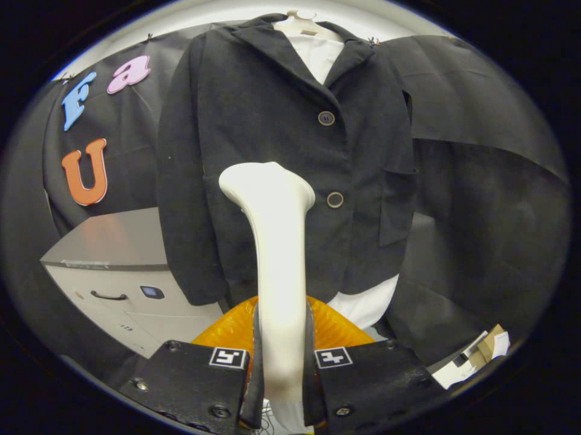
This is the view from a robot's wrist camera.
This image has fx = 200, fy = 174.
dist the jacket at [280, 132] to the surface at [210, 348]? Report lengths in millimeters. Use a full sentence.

The jacket at [280, 132] and the surface at [210, 348] are 243 millimeters apart.

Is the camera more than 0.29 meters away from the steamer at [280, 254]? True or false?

False.

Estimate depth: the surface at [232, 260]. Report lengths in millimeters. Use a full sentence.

Measured from the camera, the surface at [232, 260] is 238 millimeters away.

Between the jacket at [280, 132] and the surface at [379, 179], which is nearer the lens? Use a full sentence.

From the camera's viewpoint, the closer of the surface at [379, 179] and the jacket at [280, 132] is the jacket at [280, 132].

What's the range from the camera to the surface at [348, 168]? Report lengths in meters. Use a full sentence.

The distance between the lens and the surface at [348, 168] is 0.246 meters.

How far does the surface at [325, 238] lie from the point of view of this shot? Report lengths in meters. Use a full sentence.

The surface at [325, 238] lies at roughly 0.259 meters from the camera.

